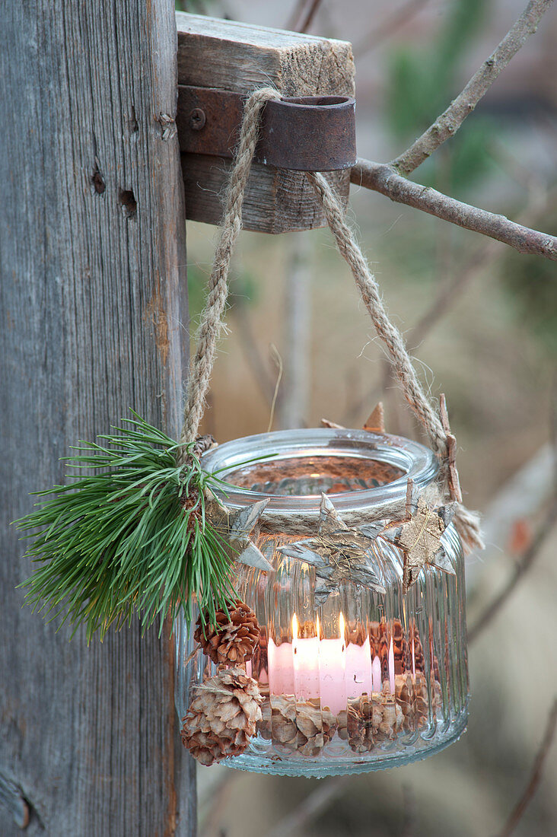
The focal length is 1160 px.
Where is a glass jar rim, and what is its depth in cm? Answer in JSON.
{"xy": [323, 446], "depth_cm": 50.5}
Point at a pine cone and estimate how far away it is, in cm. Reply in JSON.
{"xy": [222, 717], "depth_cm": 41.9}
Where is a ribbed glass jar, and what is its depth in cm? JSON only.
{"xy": [358, 632], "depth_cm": 43.8}
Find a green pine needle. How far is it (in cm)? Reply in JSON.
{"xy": [127, 536], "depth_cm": 43.3}
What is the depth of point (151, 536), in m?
0.438
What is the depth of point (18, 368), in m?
0.523
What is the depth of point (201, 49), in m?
0.475
